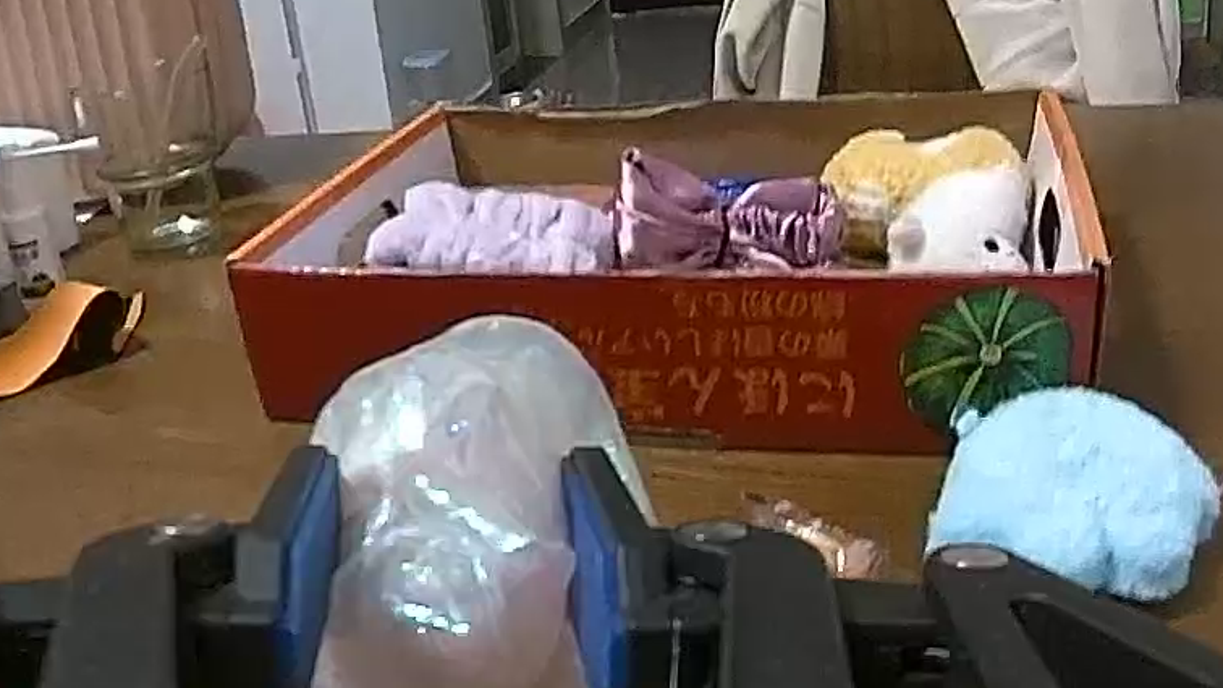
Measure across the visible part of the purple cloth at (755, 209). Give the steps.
Physical size ≈ 9.7 cm
Edges: (617, 209), (838, 209)
Size in pixels = 838 − 617 = 221 px
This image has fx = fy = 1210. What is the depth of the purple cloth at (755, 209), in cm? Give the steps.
Depth = focal length × physical size / size in pixels = 1210 × 9.7 / 221 = 53.1 cm
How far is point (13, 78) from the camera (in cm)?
77.2
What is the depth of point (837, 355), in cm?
38.2
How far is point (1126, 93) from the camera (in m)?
1.071
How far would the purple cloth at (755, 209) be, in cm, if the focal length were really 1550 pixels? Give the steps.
Depth = focal length × physical size / size in pixels = 1550 × 9.7 / 221 = 68.0 cm
